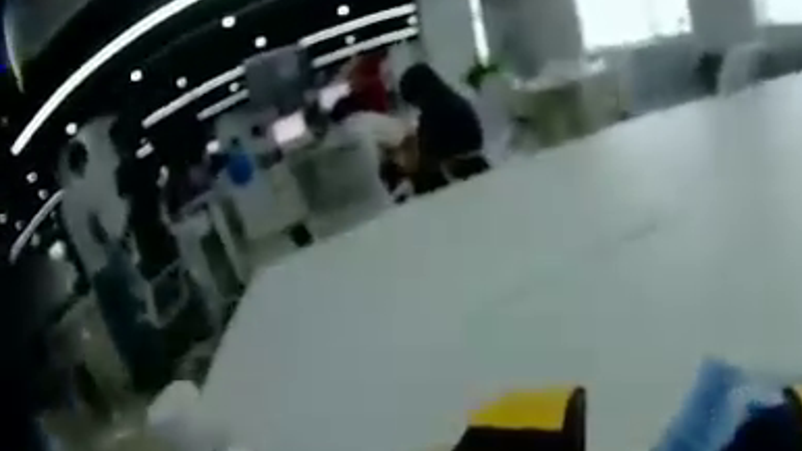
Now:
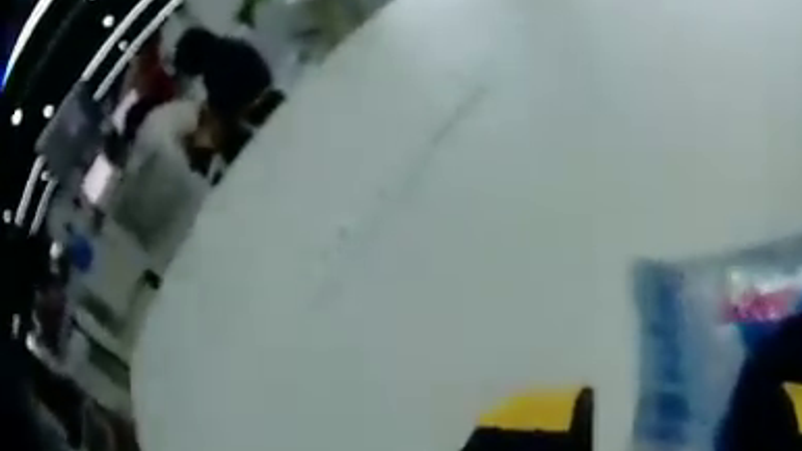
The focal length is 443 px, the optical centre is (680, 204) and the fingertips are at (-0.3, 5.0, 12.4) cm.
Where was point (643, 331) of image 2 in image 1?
[691, 399]
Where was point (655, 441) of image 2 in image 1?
out of view
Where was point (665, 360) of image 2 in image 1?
[698, 422]
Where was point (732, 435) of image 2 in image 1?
out of view
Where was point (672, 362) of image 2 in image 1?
[703, 426]
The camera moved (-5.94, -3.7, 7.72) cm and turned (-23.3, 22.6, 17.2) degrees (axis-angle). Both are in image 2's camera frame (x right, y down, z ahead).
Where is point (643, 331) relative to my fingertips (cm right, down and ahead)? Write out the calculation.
Same point in image 1: (691, 399)
Lens distortion: too large to triangulate
Estimated depth ≈ 19.1 cm
Right of the camera ≈ -1.7 cm
Down from the camera ≈ 5.7 cm
From the fingertips = (right, down, depth) − fingertips = (-1.7, 5.7, 19.1) − (-0.3, 5.0, 12.4) = (-1.4, 0.7, 6.7) cm
Between the fingers? no
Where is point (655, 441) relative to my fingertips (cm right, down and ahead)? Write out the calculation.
Same point in image 1: out of view, so can't triangulate
Estimated depth ≈ 16.5 cm
Right of the camera ≈ -1.0 cm
Down from the camera ≈ 9.9 cm
From the fingertips = (right, down, depth) − fingertips = (-1.0, 9.9, 16.5) − (-0.3, 5.0, 12.4) = (-0.7, 4.9, 4.1) cm
Between the fingers? no
